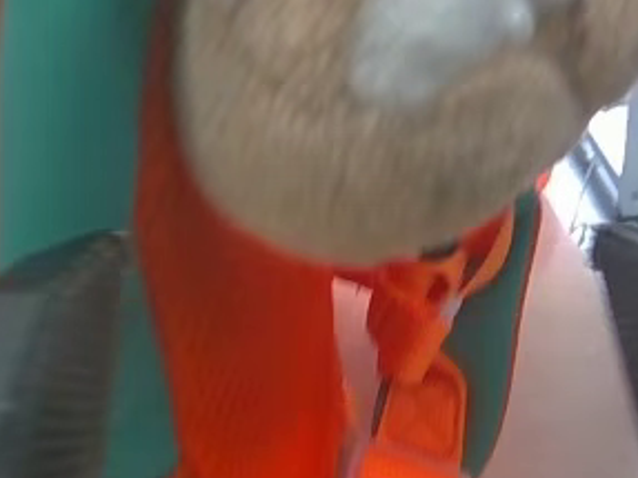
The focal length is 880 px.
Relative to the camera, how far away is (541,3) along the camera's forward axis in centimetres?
10.6

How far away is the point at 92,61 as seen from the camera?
0.104 metres

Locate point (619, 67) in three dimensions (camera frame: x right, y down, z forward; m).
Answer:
(0.037, -0.021, 0.108)

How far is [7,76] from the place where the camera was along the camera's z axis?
104 mm

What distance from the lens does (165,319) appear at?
121 millimetres

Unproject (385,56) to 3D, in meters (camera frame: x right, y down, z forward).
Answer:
(0.008, -0.021, 0.101)

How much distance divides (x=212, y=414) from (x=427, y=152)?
56mm

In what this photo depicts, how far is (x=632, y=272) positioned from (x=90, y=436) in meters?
0.059

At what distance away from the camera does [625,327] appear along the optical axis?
100 mm

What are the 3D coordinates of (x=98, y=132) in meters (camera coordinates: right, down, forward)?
(-0.027, -0.013, 0.107)

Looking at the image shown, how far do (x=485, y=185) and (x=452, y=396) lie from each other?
11.0 centimetres

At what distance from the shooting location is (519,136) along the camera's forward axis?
0.105m

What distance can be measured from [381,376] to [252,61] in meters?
0.121

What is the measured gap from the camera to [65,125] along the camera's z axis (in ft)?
0.346

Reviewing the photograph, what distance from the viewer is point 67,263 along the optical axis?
0.298ft

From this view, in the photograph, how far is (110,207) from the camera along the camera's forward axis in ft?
0.360
